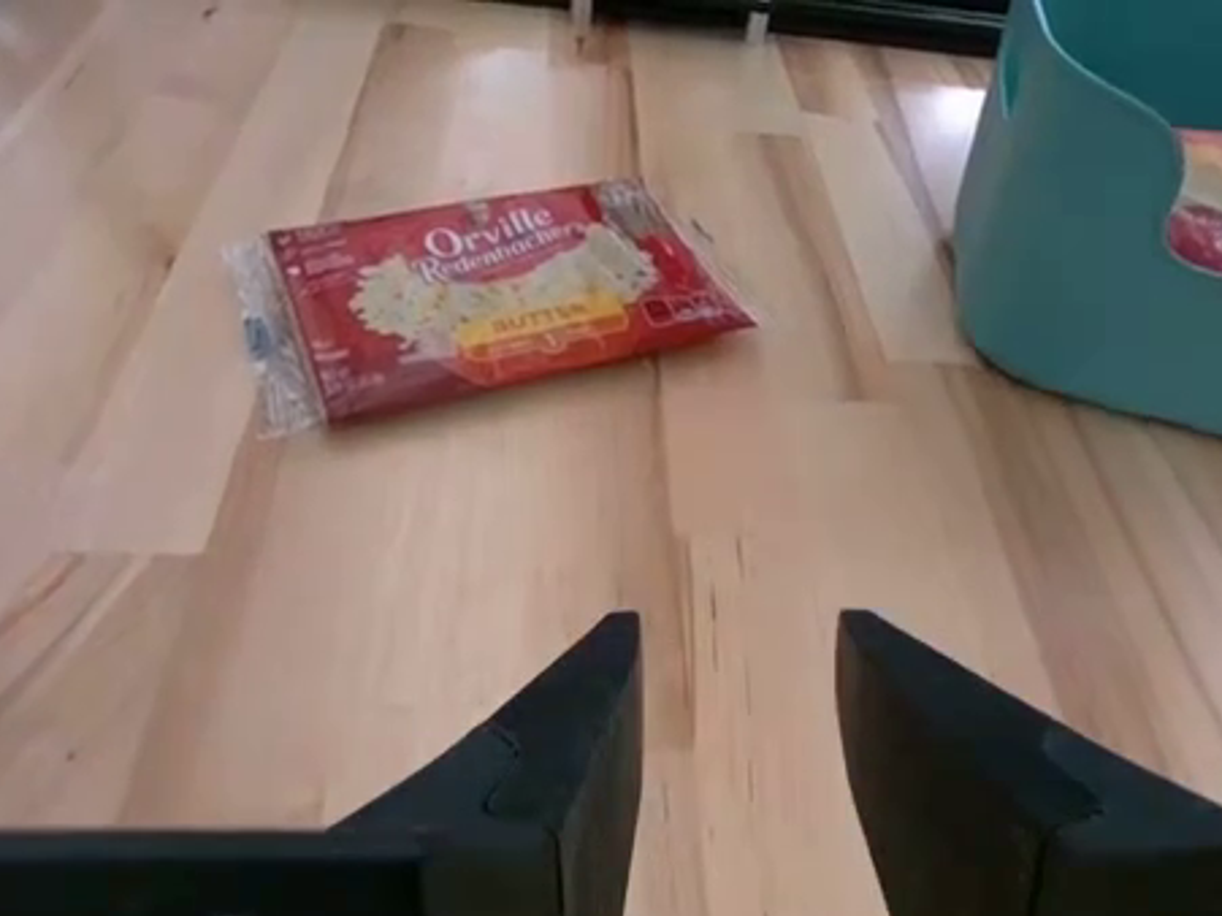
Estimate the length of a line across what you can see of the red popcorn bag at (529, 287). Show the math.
Physical span ≈ 17.5 cm
Edge pixels: (247, 338), (703, 256)
Span in pixels = sqrt((703 - 247)^2 + (338 - 256)^2) = 463 px
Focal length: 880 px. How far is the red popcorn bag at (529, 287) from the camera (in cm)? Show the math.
Distance = focal length * physical span / span in pixels = 880 * 17.5 / 463 = 33.3 cm
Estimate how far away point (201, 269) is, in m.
0.333
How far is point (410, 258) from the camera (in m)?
0.331
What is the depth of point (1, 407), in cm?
27.7
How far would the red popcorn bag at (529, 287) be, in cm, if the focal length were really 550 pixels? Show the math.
Distance = focal length * physical span / span in pixels = 550 * 17.5 / 463 = 20.8 cm
